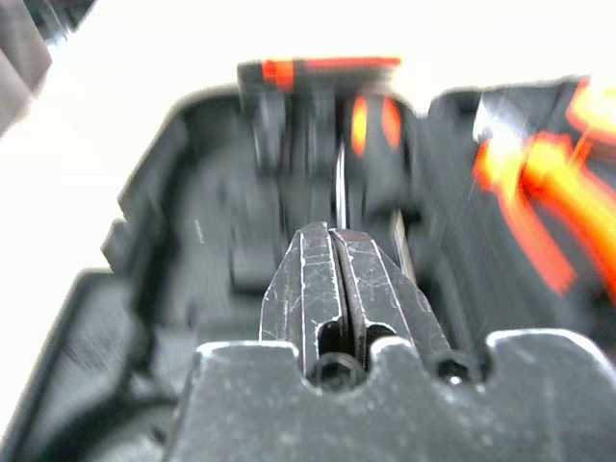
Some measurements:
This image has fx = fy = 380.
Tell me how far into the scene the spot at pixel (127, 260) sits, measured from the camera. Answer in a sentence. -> From where the picture was taken, the spot at pixel (127, 260) is about 0.143 m away.
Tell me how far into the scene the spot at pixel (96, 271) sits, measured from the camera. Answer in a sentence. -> From where the picture was taken, the spot at pixel (96, 271) is about 0.137 m away.
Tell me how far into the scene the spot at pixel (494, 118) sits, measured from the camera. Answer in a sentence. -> From where the picture was taken, the spot at pixel (494, 118) is about 0.208 m away.
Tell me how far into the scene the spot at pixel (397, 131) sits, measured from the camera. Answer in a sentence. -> From where the picture was taken, the spot at pixel (397, 131) is about 0.201 m away.
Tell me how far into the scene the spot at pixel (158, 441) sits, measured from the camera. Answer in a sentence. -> From where the picture was taken, the spot at pixel (158, 441) is about 0.110 m away.
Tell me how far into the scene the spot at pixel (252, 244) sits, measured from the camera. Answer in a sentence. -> From where the picture was taken, the spot at pixel (252, 244) is about 0.154 m away.
